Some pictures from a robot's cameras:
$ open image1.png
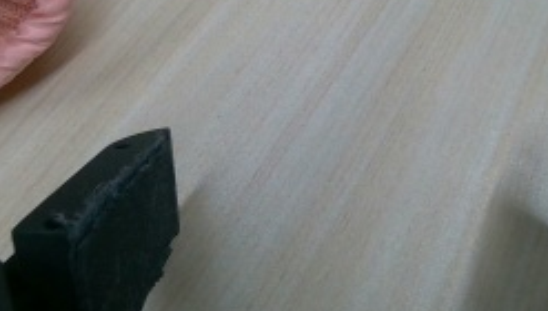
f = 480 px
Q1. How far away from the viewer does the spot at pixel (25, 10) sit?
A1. The spot at pixel (25, 10) sits about 4.3 in away.

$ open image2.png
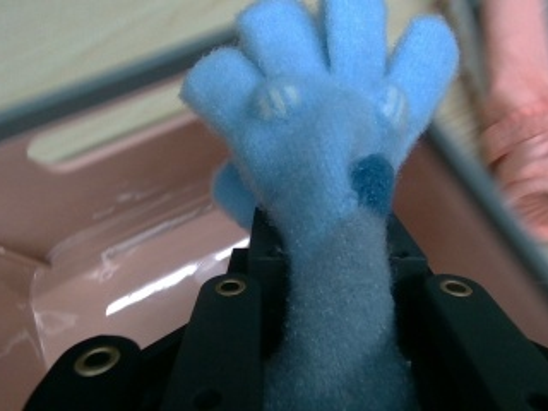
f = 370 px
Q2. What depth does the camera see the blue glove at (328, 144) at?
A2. Roughly 3.4 in.

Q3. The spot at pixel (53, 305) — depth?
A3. Maybe 7.8 in.

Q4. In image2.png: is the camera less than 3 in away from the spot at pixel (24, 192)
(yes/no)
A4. no

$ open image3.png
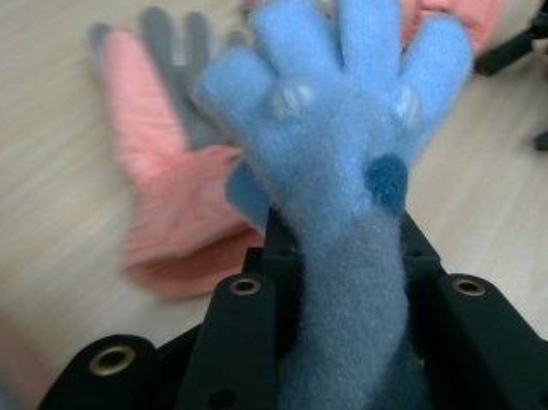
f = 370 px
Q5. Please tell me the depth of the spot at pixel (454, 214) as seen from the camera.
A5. 9.8 in from the camera.

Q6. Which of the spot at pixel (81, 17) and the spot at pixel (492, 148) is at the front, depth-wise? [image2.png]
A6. The spot at pixel (492, 148) is closest.

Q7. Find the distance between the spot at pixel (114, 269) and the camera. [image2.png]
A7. Depth: 8.1 in.

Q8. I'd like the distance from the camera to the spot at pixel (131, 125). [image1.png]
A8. Roughly 4.7 in from the viewpoint.

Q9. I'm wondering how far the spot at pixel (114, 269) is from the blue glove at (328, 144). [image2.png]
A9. I get 6.4 in.

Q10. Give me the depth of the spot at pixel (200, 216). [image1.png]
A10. About 4.3 in from the camera.

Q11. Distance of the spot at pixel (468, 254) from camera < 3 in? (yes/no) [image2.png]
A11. no

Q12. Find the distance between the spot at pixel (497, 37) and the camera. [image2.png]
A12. About 8.4 in from the camera.

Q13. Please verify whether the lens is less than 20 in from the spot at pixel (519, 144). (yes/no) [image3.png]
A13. yes

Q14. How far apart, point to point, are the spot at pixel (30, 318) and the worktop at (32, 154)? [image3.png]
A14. I'd say 4.4 in.

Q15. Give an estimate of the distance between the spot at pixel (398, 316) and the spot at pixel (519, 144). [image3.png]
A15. I get 10.9 in.

